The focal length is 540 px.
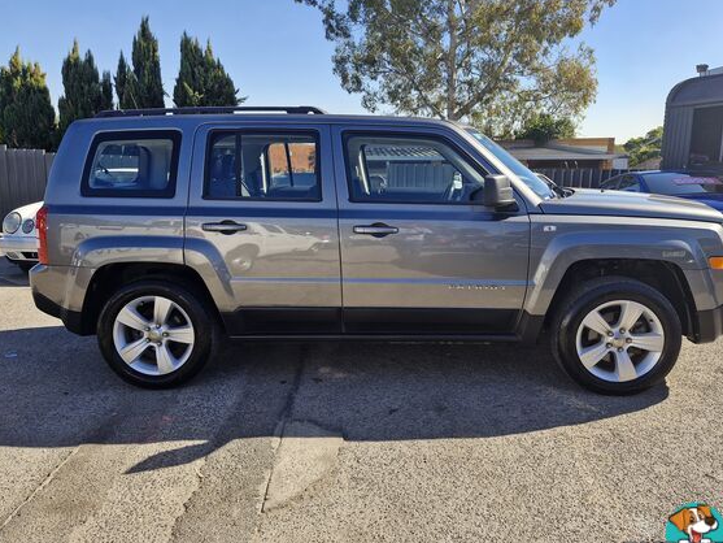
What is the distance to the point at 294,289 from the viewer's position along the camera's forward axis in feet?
12.1

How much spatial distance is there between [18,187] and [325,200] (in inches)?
484

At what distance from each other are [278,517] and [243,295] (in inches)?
63.4

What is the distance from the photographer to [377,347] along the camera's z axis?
4576 mm

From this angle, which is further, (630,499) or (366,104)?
(366,104)

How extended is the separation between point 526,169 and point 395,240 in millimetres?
1347

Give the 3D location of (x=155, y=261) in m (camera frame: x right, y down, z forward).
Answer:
(-1.41, -0.07, 3.68)

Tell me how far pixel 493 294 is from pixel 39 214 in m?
3.16

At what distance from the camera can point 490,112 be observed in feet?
77.7

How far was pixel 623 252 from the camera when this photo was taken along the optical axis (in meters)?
3.50

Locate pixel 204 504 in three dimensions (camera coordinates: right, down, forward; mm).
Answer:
(-751, 1114, 2606)

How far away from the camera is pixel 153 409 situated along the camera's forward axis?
11.7ft

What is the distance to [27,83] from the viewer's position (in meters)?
18.0

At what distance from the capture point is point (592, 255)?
3508 mm

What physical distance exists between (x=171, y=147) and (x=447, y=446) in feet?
8.76

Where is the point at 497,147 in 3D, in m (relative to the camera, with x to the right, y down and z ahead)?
(1.05, -0.95, 4.09)

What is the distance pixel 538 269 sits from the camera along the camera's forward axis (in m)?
3.56

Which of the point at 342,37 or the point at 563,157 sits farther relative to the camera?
the point at 563,157

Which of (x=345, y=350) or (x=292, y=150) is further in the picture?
(x=345, y=350)

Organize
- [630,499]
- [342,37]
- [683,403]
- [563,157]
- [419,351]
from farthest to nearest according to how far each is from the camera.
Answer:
1. [563,157]
2. [342,37]
3. [419,351]
4. [683,403]
5. [630,499]

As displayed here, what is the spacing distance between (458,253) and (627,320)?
122 cm

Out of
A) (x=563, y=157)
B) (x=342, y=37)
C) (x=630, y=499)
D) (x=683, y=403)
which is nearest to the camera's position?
(x=630, y=499)

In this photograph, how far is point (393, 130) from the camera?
369 centimetres
